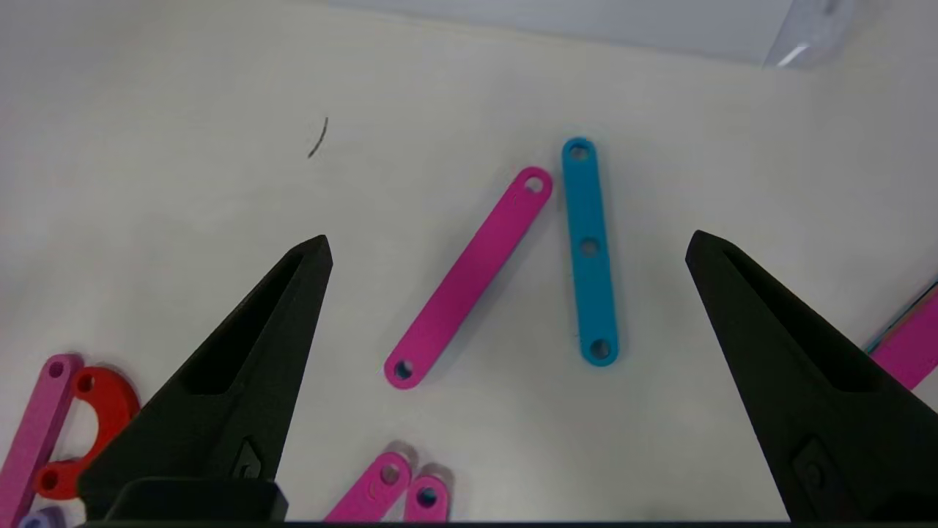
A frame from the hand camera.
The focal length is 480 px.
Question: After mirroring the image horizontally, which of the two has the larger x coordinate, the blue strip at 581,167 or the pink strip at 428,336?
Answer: the pink strip

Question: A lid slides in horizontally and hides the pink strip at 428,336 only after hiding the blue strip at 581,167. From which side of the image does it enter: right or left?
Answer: right

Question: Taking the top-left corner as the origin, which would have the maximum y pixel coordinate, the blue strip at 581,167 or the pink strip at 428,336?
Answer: the pink strip

